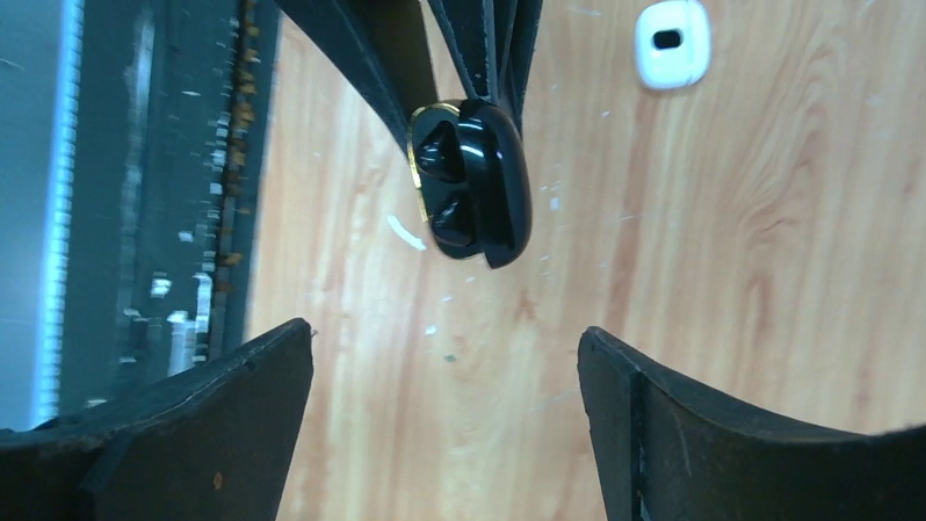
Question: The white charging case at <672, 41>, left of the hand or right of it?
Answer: In this image, the white charging case at <672, 41> sits on the gripper's right.

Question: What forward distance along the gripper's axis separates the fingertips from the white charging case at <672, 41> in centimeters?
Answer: For the fingertips to be even with the white charging case at <672, 41>, the arm must advance 23.5 cm.

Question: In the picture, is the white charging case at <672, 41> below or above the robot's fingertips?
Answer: The white charging case at <672, 41> appears above the robot's fingertips in the picture.

